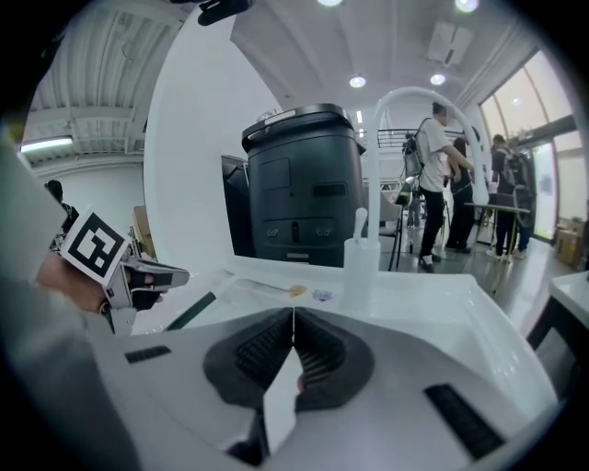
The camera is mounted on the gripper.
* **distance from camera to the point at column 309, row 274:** 318 millimeters
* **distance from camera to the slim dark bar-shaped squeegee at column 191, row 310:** 212 millimeters
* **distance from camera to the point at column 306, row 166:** 496 millimeters
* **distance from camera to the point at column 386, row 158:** 4054 millimeters
